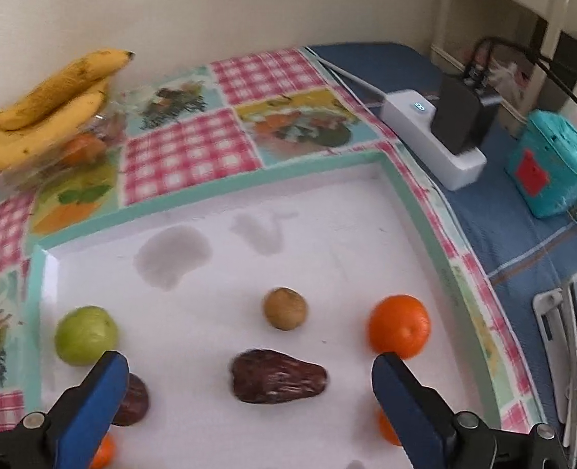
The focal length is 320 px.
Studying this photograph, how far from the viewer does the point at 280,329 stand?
0.190 metres

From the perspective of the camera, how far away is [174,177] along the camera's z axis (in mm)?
258

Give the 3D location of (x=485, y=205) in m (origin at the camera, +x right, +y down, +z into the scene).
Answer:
(0.183, -0.031, 0.250)

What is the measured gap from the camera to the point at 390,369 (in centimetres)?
9.1

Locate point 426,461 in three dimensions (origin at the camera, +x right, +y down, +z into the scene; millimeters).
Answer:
(39, 57, 61)

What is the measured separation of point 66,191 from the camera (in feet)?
0.868

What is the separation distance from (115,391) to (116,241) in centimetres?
16.9

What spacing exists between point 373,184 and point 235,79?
0.229 meters

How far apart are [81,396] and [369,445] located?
160mm

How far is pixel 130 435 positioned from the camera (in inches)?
5.92

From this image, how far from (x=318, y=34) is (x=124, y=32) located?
271mm

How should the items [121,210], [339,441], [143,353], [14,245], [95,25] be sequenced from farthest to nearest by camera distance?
[95,25]
[14,245]
[121,210]
[143,353]
[339,441]

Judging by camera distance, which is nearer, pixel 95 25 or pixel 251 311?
pixel 251 311

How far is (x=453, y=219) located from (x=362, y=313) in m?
0.119

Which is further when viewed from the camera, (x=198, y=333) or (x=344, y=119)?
(x=344, y=119)

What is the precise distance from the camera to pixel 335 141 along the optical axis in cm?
27.5

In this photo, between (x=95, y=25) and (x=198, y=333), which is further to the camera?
(x=95, y=25)

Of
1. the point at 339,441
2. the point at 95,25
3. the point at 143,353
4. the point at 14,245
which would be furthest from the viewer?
the point at 95,25

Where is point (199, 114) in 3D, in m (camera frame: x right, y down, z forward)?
(-0.095, -0.136, 0.323)

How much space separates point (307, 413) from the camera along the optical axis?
0.535ft

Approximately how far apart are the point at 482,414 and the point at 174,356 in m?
0.204

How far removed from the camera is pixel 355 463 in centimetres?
14.7

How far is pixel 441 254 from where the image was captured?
0.188 m
